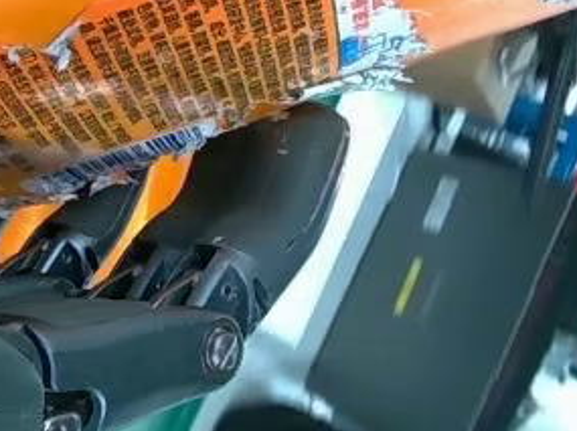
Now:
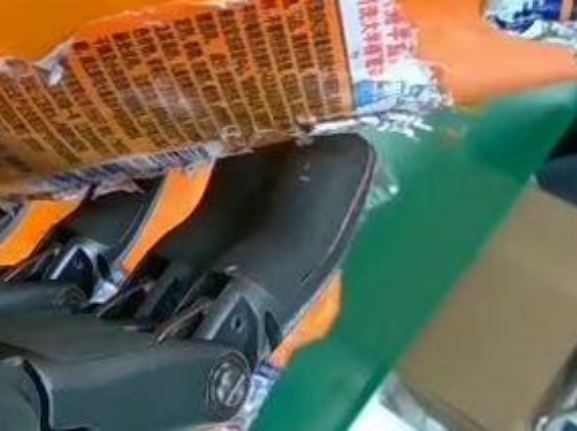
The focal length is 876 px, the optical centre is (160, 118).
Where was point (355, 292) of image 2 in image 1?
out of view
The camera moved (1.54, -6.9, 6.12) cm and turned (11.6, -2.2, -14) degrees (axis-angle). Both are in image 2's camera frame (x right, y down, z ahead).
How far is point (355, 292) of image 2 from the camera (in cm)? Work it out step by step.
In image 1: out of view, so can't triangulate
Depth by eye ≈ 62.4 cm
